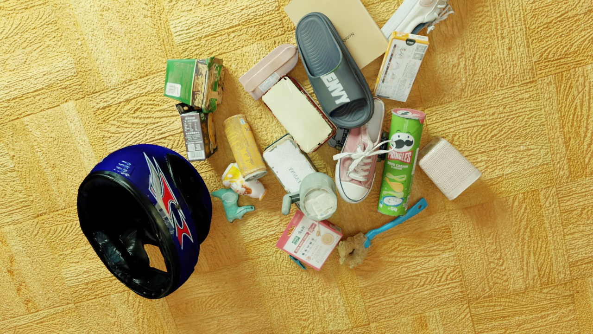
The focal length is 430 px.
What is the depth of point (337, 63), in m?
0.83
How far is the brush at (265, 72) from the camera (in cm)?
93.3
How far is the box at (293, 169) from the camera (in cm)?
99.0
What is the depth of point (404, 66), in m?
0.88
